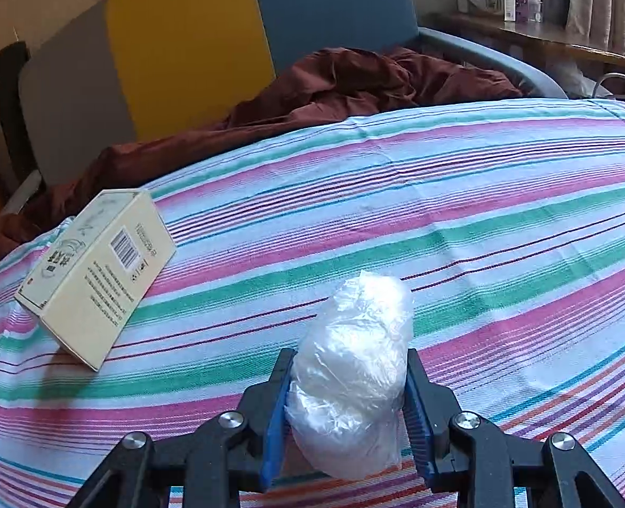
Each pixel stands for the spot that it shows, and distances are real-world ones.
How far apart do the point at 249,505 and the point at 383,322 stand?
0.274ft

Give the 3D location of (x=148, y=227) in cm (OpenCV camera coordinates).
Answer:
(-9.6, -1.6, 17.5)

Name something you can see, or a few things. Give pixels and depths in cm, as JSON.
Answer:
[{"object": "sheet", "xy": [561, 272], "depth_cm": 13.1}, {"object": "dark red blanket", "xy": [348, 79], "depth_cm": 41.4}, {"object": "cluttered desk", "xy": [561, 42], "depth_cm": 47.6}]

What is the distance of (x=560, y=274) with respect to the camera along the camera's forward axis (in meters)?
0.131

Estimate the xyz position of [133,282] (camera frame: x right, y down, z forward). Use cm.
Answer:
(-10.3, 1.5, 16.7)

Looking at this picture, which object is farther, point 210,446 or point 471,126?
point 471,126

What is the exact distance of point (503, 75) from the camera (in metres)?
0.393

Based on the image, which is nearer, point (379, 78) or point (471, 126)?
point (471, 126)

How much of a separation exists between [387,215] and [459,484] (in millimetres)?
149

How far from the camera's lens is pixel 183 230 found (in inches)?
8.44

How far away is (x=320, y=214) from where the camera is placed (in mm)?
197

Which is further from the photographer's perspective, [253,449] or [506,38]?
[506,38]

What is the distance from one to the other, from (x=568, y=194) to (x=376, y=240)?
0.140 meters

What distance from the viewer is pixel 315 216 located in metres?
0.196

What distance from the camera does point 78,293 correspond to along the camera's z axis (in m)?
0.131

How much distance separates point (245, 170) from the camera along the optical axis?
0.253m

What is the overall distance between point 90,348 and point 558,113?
439mm

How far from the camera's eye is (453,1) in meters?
0.816
